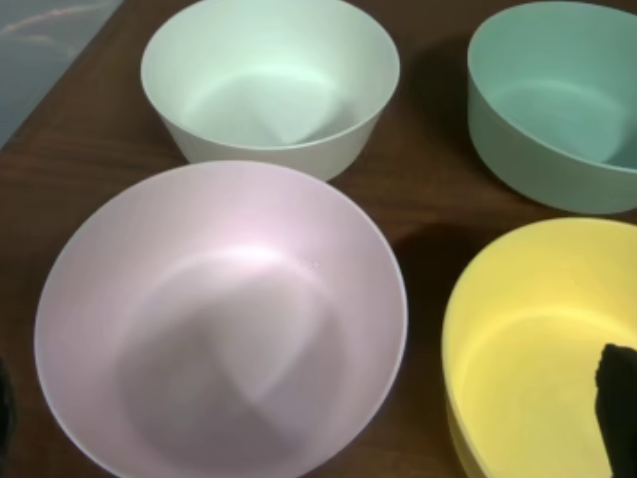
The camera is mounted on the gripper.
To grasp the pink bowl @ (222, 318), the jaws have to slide left.
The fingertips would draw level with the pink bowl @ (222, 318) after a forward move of 11.8 centimeters.
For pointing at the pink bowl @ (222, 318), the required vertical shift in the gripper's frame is down.
